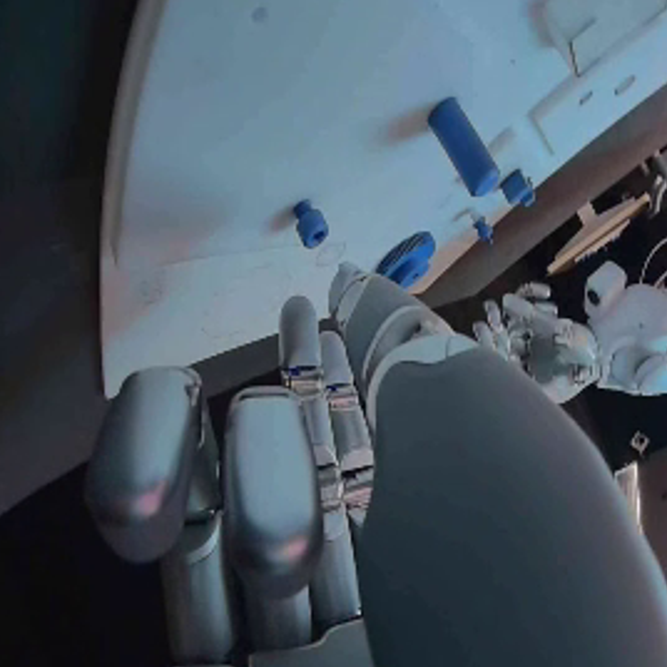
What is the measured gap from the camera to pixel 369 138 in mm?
152

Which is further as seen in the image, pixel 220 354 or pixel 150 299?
pixel 220 354

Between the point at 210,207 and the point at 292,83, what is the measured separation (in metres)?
0.052

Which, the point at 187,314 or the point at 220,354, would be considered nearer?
the point at 187,314

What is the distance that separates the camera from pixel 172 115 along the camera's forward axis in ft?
0.310

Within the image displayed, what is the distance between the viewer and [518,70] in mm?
149

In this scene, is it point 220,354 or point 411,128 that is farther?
point 220,354

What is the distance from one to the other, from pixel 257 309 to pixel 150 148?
14.2 centimetres

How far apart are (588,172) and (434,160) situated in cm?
37.8

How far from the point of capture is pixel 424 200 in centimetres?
23.5

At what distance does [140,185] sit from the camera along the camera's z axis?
10.7 centimetres

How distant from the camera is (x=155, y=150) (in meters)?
0.100

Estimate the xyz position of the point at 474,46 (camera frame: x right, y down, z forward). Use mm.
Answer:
(55, -108, 126)

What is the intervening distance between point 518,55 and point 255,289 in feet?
0.605

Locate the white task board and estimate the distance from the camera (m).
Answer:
(307, 95), 0.116 m

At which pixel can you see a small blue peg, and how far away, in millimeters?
(466, 145), 133 millimeters

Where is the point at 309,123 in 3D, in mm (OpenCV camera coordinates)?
(-12, -67, 128)

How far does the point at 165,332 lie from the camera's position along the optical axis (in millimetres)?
186

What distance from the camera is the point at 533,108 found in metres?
0.188
